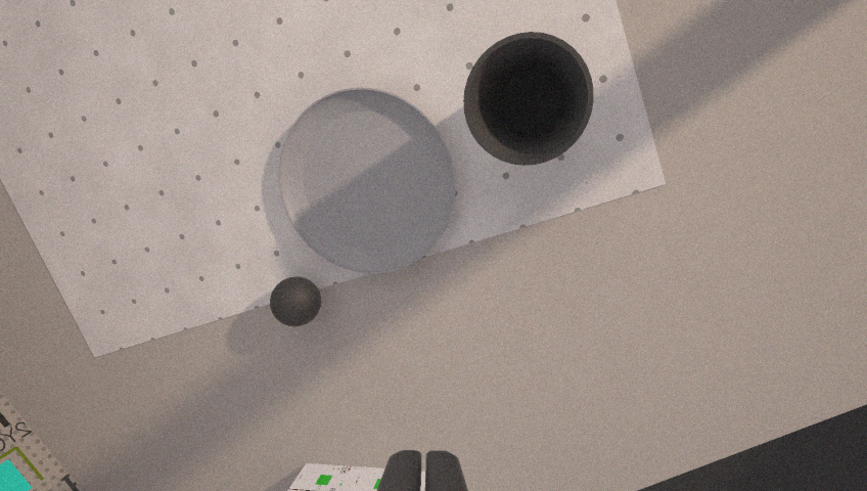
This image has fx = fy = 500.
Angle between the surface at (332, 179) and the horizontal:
0°
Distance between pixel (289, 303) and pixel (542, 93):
10 inches
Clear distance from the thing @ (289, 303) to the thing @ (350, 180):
1 inch
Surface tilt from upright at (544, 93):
90°
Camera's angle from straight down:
20°
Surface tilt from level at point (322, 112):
27°
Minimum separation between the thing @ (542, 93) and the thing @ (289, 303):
8 inches
